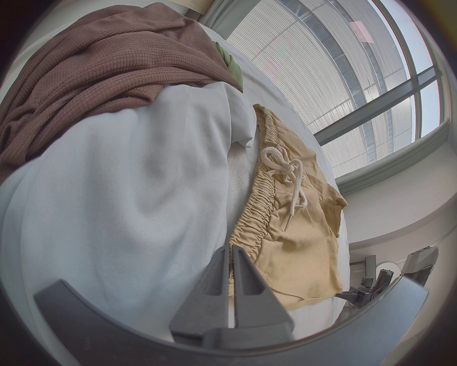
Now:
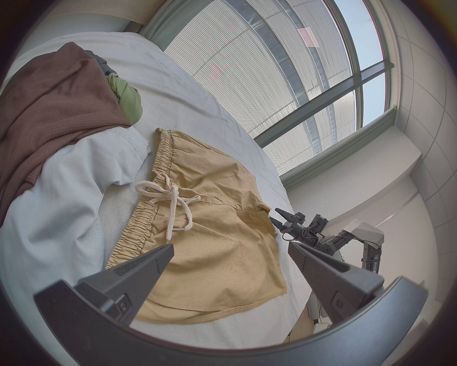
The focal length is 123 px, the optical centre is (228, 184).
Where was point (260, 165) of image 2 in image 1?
[323, 162]
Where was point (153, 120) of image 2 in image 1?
[247, 97]
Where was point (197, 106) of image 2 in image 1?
[272, 93]
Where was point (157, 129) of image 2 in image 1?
[255, 105]
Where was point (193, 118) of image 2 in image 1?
[273, 103]
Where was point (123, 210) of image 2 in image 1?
[243, 175]
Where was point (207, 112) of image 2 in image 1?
[280, 100]
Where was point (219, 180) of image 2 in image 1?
[306, 167]
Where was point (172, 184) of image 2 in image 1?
[282, 159]
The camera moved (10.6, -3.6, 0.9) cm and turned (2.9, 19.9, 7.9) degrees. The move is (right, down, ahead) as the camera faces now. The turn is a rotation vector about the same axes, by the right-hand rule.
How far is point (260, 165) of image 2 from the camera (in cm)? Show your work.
In image 1: (323, 162)
Lens distortion: too large to triangulate
Depth ≈ 87.6 cm
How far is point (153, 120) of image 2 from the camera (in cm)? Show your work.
In image 1: (247, 97)
Lens distortion: too large to triangulate
Depth ≈ 24.2 cm
